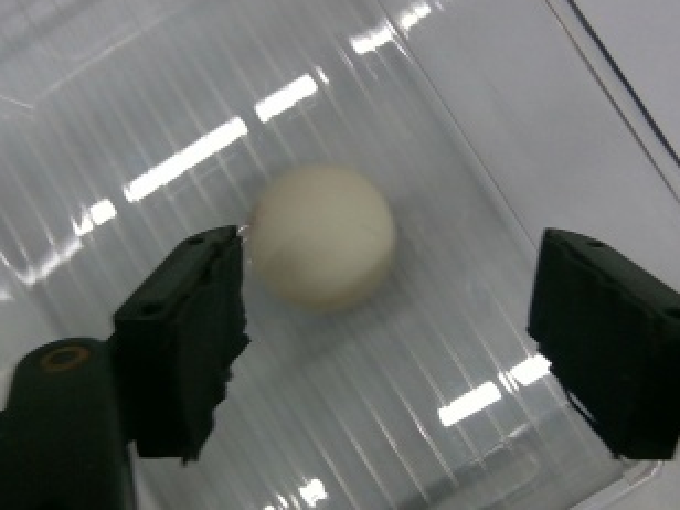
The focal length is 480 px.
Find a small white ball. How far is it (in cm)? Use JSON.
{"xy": [323, 237], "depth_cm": 13.7}
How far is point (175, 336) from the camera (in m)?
0.071
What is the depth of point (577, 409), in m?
0.152
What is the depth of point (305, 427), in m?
0.159
